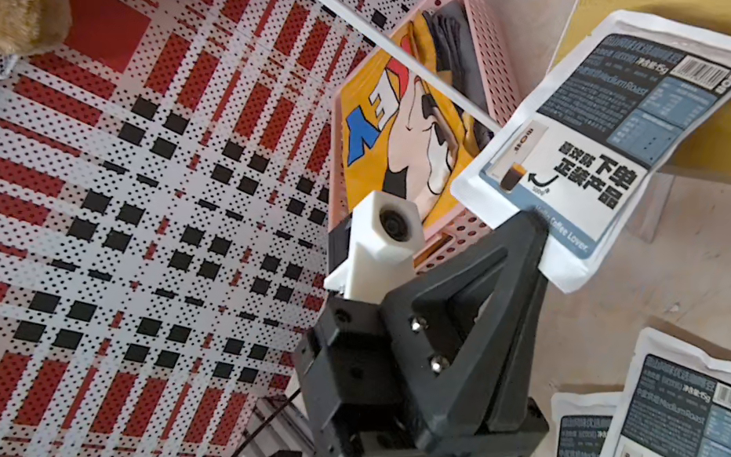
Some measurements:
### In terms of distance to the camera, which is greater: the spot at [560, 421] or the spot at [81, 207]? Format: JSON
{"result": "spot at [81, 207]"}

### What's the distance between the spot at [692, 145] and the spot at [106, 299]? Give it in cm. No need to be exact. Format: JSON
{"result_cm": 68}

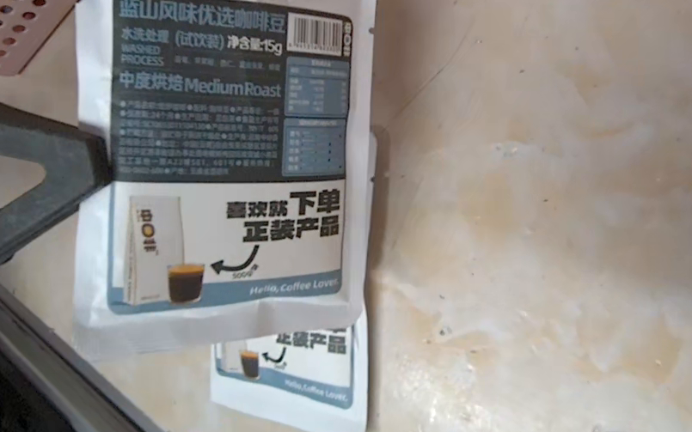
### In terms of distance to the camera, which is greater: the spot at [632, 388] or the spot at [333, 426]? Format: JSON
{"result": "spot at [333, 426]"}

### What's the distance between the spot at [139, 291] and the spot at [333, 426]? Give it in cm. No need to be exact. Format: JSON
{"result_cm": 11}

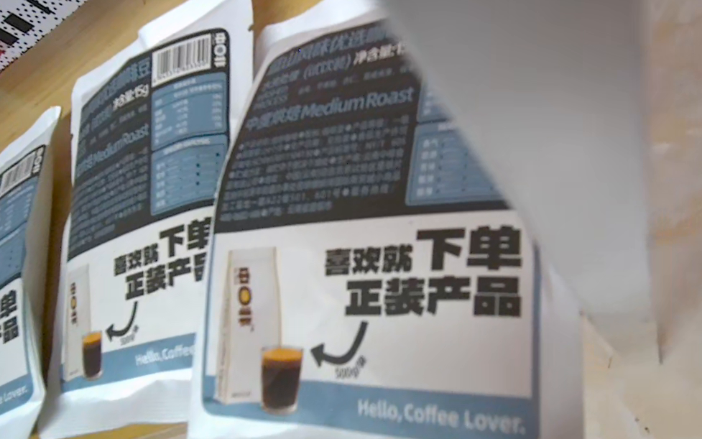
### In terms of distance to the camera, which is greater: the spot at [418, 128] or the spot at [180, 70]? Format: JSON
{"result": "spot at [180, 70]"}

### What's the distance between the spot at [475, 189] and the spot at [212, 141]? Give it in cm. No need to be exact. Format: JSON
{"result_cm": 9}

